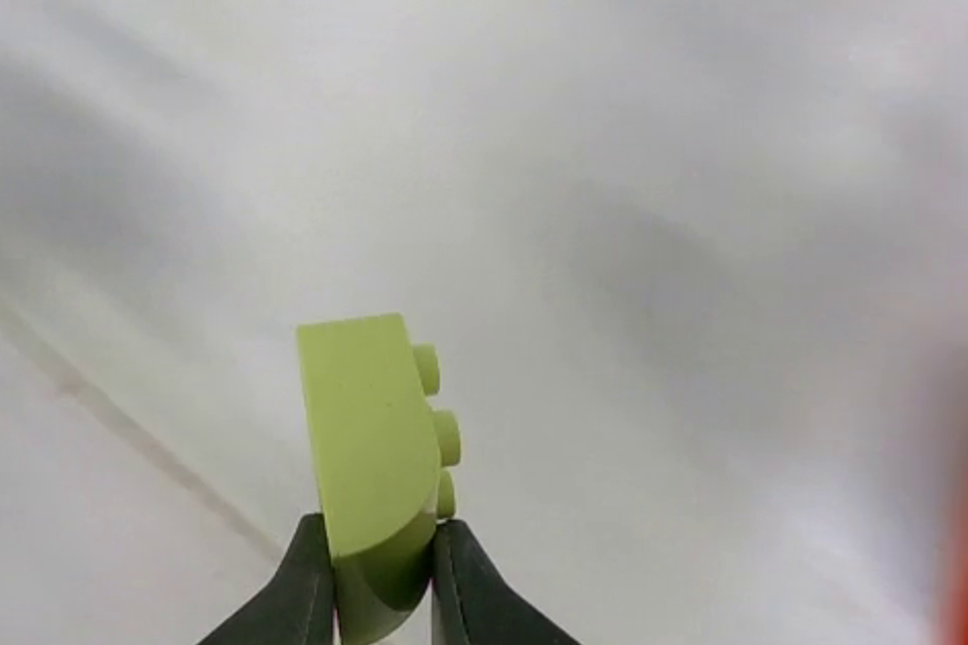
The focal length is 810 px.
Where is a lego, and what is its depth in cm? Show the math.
Pixel: (385, 448)
Opposite edges: (367, 320), (411, 610)
Size in the image = √((411 − 367)² + (610 − 320)²) = 293 px
Actual size ≈ 5.2 cm
Distance = focal length × actual size / size in the image = 810 × 5.2 / 293 = 14.4 cm
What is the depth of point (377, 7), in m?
0.347
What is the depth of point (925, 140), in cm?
26.0
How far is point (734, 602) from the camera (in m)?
0.342
